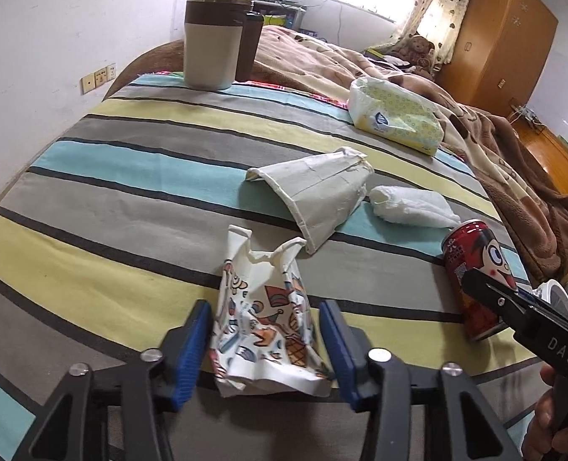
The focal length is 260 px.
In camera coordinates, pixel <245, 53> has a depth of 0.242 metres.
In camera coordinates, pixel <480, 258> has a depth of 0.144 metres.
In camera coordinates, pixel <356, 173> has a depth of 0.170 metres.
